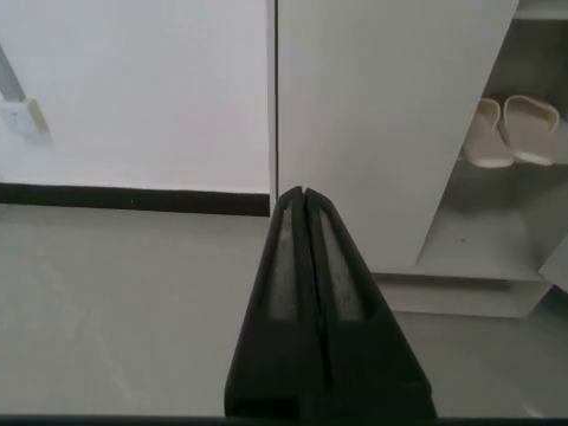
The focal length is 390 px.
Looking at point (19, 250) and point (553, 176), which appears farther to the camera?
point (19, 250)

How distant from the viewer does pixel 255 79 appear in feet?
2.500

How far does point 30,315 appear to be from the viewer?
2.628 ft

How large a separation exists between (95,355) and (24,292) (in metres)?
0.252

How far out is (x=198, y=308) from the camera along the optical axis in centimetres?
81.8

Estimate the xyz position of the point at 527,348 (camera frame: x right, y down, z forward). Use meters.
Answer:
(0.483, 0.270, 0.778)

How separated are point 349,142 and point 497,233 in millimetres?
446

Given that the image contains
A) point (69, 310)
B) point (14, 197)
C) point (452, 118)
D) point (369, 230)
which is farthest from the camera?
point (14, 197)

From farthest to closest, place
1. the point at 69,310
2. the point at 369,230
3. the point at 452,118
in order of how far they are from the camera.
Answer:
the point at 69,310 > the point at 369,230 > the point at 452,118

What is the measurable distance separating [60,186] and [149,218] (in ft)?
0.782

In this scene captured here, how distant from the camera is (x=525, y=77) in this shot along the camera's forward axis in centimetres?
72.9

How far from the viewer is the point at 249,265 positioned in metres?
0.898

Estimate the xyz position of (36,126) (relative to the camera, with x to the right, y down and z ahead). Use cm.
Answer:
(-54.5, -19.1, 83.4)

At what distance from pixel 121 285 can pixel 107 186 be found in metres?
0.270

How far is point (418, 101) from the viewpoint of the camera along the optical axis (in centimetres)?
48.3

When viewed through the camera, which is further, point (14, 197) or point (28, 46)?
point (14, 197)

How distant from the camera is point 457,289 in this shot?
84.1 centimetres

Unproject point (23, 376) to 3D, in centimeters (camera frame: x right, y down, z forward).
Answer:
(-49.4, 31.0, 71.0)

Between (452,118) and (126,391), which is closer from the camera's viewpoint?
(452,118)

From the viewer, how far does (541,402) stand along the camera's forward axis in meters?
0.709

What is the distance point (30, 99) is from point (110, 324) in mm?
507

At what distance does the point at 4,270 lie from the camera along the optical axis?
0.882 m

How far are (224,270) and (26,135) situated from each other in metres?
0.554
